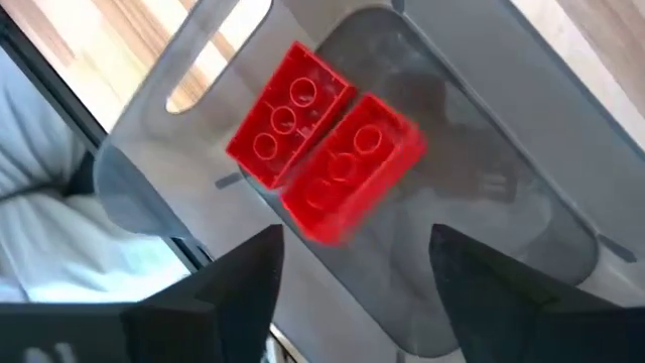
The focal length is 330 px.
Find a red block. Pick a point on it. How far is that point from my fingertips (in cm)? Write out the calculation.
Where the fingertips would meet: at (358, 238), depth ≈ 10.9 cm
Red block: at (305, 95), depth ≈ 13.4 cm
Forward = object depth - fingertip depth = 13.4 - 10.9 = 2.5 cm
Right of the fingertips ≈ -1.9 cm
Down from the fingertips ≈ -5.5 cm
Distance = sqrt(forward^2 + right^2 + down^2) = sqrt(2.5^2 + (-1.9)^2 + (-5.5)^2) = 6.3 cm
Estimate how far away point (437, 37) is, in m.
0.151
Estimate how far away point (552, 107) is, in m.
0.148
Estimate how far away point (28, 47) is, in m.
0.206
